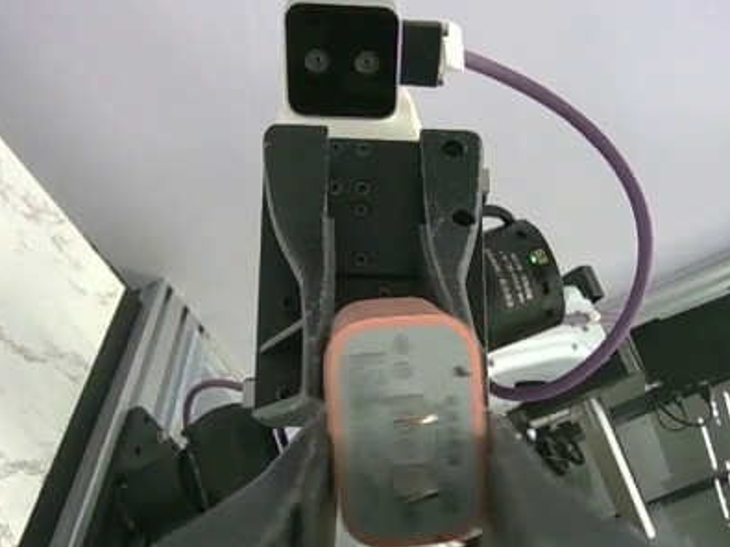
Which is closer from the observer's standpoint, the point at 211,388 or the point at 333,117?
the point at 333,117

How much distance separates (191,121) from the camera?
743mm

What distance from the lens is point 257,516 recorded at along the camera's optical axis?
95 mm

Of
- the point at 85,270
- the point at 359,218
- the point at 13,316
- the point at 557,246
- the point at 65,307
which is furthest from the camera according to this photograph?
the point at 557,246

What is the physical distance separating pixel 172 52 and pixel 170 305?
26.6 cm

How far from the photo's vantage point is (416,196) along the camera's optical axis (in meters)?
0.254

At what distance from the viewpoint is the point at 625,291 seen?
86.8 centimetres

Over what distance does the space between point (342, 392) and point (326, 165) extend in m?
0.129

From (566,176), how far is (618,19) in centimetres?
16.3

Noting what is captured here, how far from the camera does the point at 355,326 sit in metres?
0.127

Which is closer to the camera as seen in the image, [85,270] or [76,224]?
[85,270]

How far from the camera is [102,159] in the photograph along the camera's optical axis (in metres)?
0.756

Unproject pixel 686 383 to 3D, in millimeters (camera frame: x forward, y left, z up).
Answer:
(1016, -470, -160)

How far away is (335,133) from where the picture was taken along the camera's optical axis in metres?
0.280

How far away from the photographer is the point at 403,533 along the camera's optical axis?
4.84 inches

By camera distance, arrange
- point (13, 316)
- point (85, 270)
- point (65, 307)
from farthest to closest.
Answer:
1. point (85, 270)
2. point (65, 307)
3. point (13, 316)

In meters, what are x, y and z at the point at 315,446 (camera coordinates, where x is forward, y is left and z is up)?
(0.126, 0.009, -0.030)

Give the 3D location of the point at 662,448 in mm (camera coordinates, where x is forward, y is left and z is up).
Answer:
(4425, -1905, -1113)

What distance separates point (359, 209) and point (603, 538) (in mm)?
182

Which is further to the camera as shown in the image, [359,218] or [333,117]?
[333,117]

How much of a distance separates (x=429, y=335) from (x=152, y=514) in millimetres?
480

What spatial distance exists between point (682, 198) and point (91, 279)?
2.067ft

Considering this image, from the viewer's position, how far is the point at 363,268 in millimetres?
246
